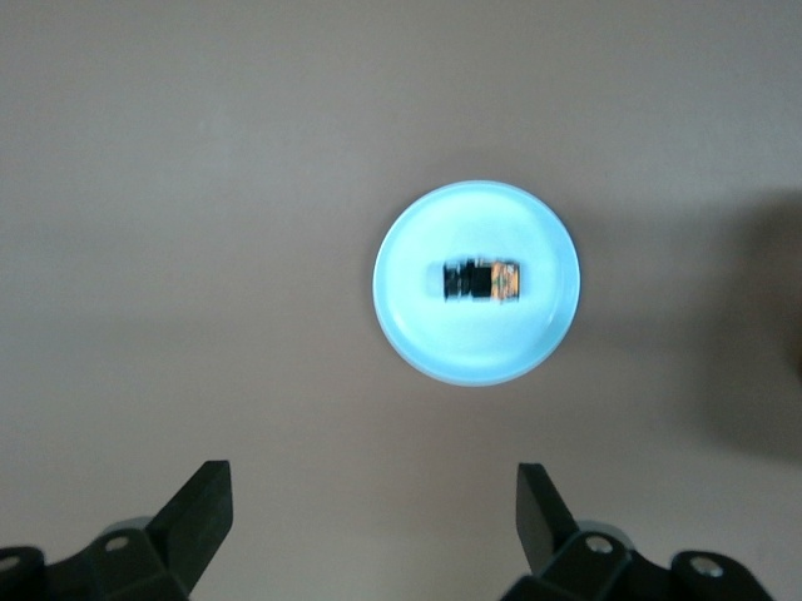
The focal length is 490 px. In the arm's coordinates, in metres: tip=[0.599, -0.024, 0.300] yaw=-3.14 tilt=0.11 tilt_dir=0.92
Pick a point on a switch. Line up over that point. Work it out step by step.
Switch: at (483, 281)
Going straight down, the gripper lands at: (415, 315)
Error right in the picture ~ 0.061 m
Error up in the picture ~ 0.035 m
Picture right, in the arm's axes = (cos(yaw), sin(yaw)) = (cos(-3.14), sin(-3.14)) = (-1.000, -0.002)
Picture up, in the arm's axes = (-sin(yaw), cos(yaw)) = (0.002, -1.000)
Move = error right * picture right + error up * picture up = 0.061 * (-1.000, -0.002) + 0.035 * (0.002, -1.000) = (-0.061, -0.035) m
Target = tip + move = (0.599, -0.024) + (-0.061, -0.035) = (0.538, -0.059) m
Distance to move = sqrt((-0.061)**2 + (-0.035)**2) = 0.070 m
Already lined up (within 0.02 m)? 0.070 >= 0.02, so no
